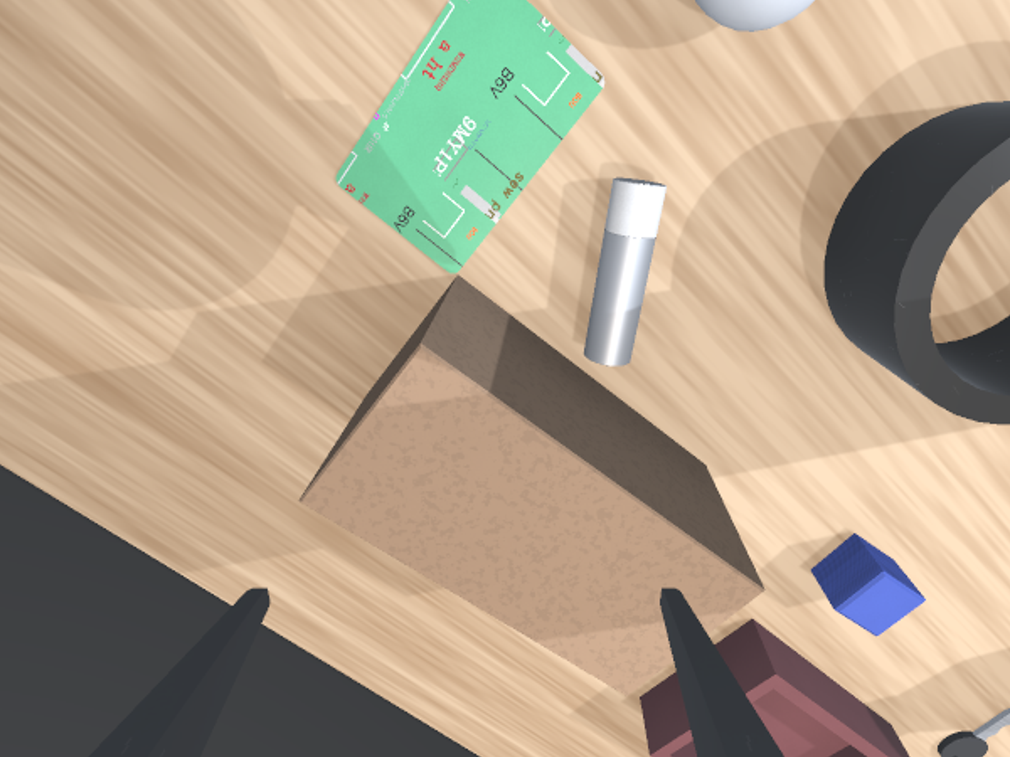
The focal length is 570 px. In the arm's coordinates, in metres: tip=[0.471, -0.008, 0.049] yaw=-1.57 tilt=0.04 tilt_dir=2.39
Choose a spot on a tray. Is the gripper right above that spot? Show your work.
Tray: at (797, 734)
Going straight down, the gripper lands at: (491, 435)
Error right in the picture ≈ 0.164 m
Error up in the picture ≈ -0.229 m
Picture right, in the arm's axes = (cos(yaw), sin(yaw)) = (cos(-1.57), sin(-1.57)) = (0.001, -1.000)
Picture up, in the arm's axes = (-sin(yaw), cos(yaw)) = (1.000, 0.001)
Move = error right × picture right + error up × picture up = 0.164 × (0.001, -1.000) + (-0.229) × (1.000, 0.001) = (-0.229, -0.164) m
New position = tip + move = (0.471, -0.008) + (-0.229, -0.164) = (0.242, -0.172) m
Length of the move = √((-0.229)² + (-0.164)²) = 0.282 m
Lined up (within 0.02 m)? 0.282 ≥ 0.02, so no
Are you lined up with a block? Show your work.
Block: at (866, 586)
Going straight down, the gripper lands at: (491, 435)
Error right in the picture ≈ 0.156 m
Error up in the picture ≈ -0.097 m
Picture right, in the arm's axes = (cos(yaw), sin(yaw)) = (cos(-1.57), sin(-1.57)) = (0.001, -1.000)
Picture up, in the arm's axes = (-sin(yaw), cos(yaw)) = (1.000, 0.001)
Move = error right × picture right + error up × picture up = 0.156 × (0.001, -1.000) + (-0.097) × (1.000, 0.001) = (-0.097, -0.156) m
New position = tip + move = (0.471, -0.008) + (-0.097, -0.156) = (0.374, -0.164) m
Length of the move = √((-0.097)² + (-0.156)²) = 0.184 m
Lined up (within 0.02 m)? 0.184 ≥ 0.02, so no
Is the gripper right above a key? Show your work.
Key: at (975, 741)
Going straight down, the gripper lands at: (491, 435)
Error right in the picture ≈ 0.263 m
Error up in the picture ≈ -0.230 m
Picture right, in the arm's axes = (cos(yaw), sin(yaw)) = (cos(-1.57), sin(-1.57)) = (0.001, -1.000)
Picture up, in the arm's axes = (-sin(yaw), cos(yaw)) = (1.000, 0.001)
Move = error right × picture right + error up × picture up = 0.263 × (0.001, -1.000) + (-0.230) × (1.000, 0.001) = (-0.230, -0.263) m
New position = tip + move = (0.471, -0.008) + (-0.230, -0.263) = (0.241, -0.271) m
Length of the move = √((-0.230)² + (-0.263)²) = 0.349 m
Lined up (within 0.02 m)? 0.349 ≥ 0.02, so no
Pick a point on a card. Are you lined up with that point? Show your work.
Card: at (470, 120)
Going straight down, the gripper lands at: (491, 435)
Error right in the picture ≈ -0.013 m
Error up in the picture ≈ 0.081 m
Picture right, in the arm's axes = (cos(yaw), sin(yaw)) = (cos(-1.57), sin(-1.57)) = (0.001, -1.000)
Picture up, in the arm's axes = (-sin(yaw), cos(yaw)) = (1.000, 0.001)
Move = error right × picture right + error up × picture up = -0.013 × (0.001, -1.000) + 0.081 × (1.000, 0.001) = (0.081, 0.013) m
New position = tip + move = (0.471, -0.008) + (0.081, 0.013) = (0.552, 0.005) m
Length of the move = √(0.081² + 0.013²) = 0.082 m
Lined up (within 0.02 m)? 0.082 ≥ 0.02, so no
